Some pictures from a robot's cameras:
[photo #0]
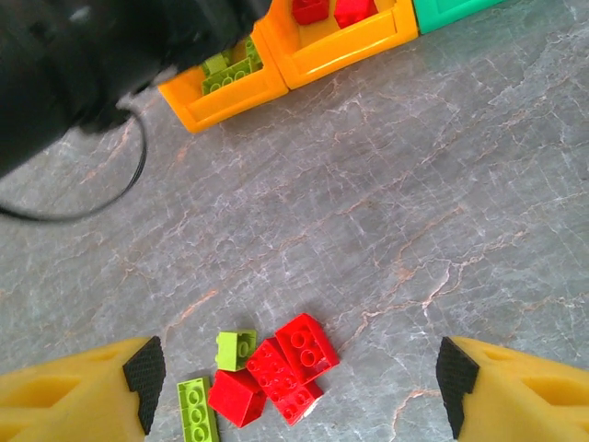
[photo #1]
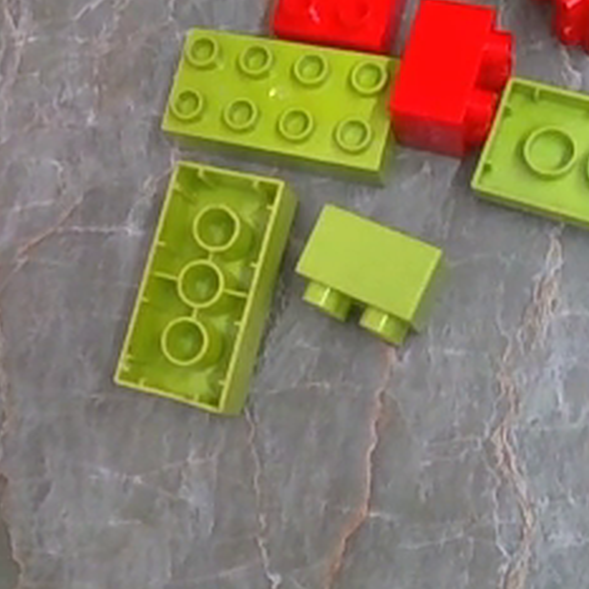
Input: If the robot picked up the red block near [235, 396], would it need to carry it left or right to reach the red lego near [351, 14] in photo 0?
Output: right
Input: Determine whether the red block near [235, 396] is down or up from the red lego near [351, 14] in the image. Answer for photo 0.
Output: down
